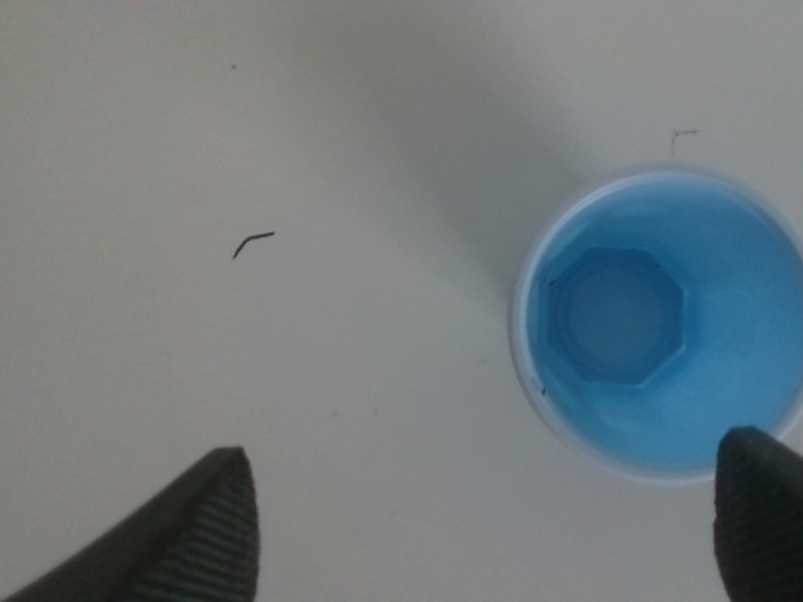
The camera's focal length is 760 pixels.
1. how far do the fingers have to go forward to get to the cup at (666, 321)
0.128 m.
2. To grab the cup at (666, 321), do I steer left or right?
Right.
